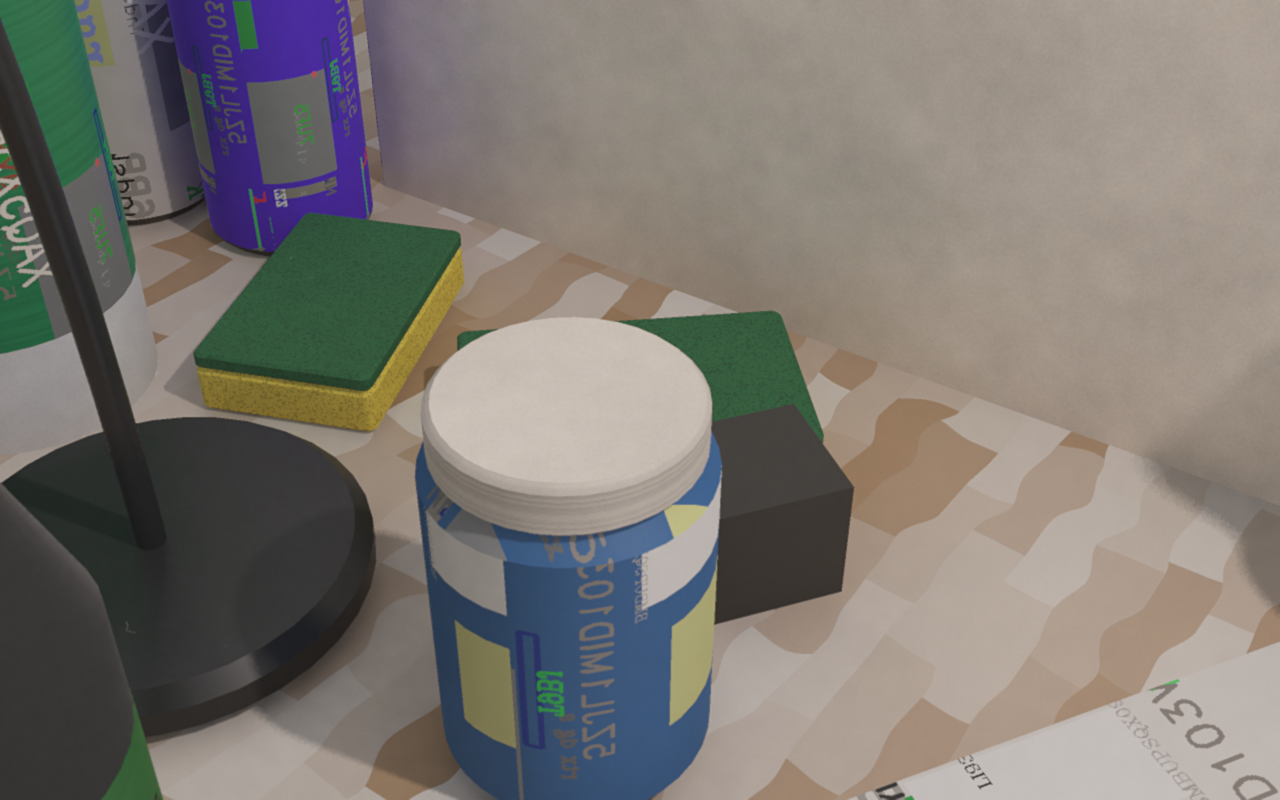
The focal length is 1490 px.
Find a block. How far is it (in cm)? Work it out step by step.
Pixel: (778, 514)
Edge pixels: (781, 406), (784, 606)
Size in pixels = √((784 - 781)² + (606 - 406)²) = 200 px
Real size ≈ 6.0 cm
Distance = focal length × real size / size in pixels = 1490 × 6.0 / 200 = 44.7 cm
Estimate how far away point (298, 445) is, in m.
0.472
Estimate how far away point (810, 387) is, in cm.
52.8
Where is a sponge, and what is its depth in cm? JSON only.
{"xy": [332, 322], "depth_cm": 51.7}
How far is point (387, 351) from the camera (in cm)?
50.5
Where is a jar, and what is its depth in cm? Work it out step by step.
Pixel: (571, 558)
Edge pixels: (424, 558), (716, 558)
Size in pixels = 716 - 424 = 292 px
Real size ≈ 6.8 cm
Distance = focal length × real size / size in pixels = 1490 × 6.8 / 292 = 34.7 cm
